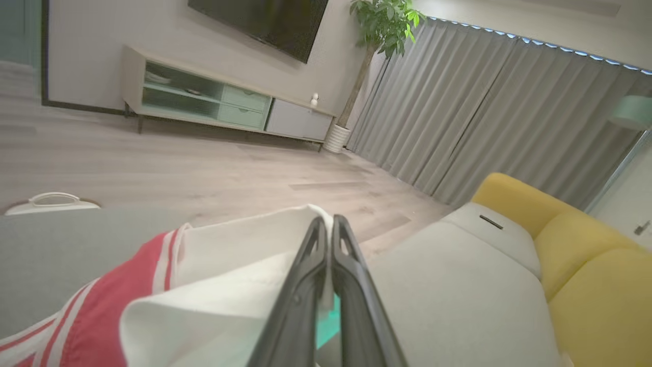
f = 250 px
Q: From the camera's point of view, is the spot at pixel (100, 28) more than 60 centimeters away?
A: Yep.
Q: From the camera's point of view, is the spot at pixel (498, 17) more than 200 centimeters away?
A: Yep.
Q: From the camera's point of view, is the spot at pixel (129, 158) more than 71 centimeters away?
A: Yep.
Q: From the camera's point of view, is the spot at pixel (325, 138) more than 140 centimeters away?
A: Yep.
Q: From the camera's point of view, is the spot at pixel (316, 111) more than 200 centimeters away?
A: Yep.
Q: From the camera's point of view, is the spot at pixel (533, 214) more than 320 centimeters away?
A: Nope.
